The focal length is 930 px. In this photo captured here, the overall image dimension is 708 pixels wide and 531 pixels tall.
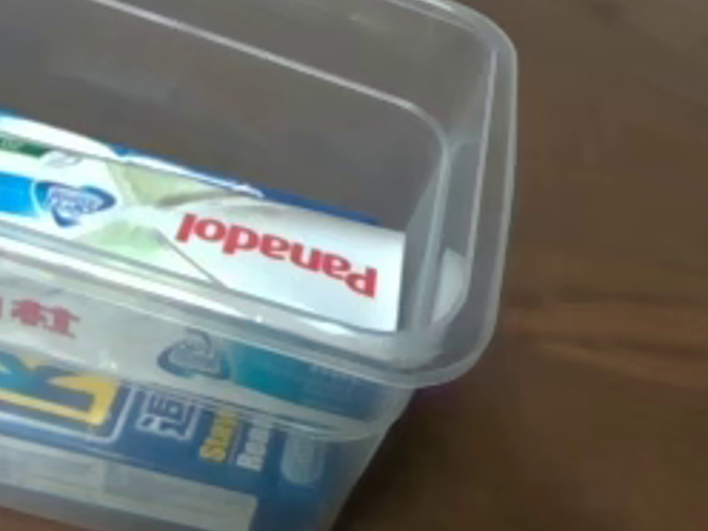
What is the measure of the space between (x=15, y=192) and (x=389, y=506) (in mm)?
124

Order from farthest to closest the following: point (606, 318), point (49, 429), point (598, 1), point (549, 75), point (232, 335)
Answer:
1. point (598, 1)
2. point (549, 75)
3. point (606, 318)
4. point (49, 429)
5. point (232, 335)

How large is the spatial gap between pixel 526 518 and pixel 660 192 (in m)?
0.186

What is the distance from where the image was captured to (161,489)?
215mm

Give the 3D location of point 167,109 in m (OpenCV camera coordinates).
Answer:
(-0.055, -0.047, 0.284)

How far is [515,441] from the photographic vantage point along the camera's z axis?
27.8cm

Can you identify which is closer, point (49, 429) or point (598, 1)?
point (49, 429)

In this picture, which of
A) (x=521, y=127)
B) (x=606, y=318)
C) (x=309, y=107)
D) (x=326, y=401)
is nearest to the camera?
(x=326, y=401)

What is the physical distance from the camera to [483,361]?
0.978 feet

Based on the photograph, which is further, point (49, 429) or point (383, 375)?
point (49, 429)

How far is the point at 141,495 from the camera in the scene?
21.7cm

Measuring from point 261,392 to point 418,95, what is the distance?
0.110 metres

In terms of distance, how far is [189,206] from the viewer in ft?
0.724

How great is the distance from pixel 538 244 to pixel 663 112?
141mm

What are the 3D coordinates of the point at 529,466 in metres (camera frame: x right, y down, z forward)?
(0.053, 0.059, 0.274)

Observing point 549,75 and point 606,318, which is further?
point 549,75

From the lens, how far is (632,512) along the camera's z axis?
10.68 inches

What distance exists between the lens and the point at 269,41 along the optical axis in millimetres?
264

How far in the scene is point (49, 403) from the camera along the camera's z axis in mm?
210

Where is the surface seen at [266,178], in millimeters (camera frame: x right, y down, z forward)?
(-26, -27, 292)

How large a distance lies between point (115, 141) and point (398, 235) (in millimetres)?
105

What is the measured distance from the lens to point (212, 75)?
0.274 m
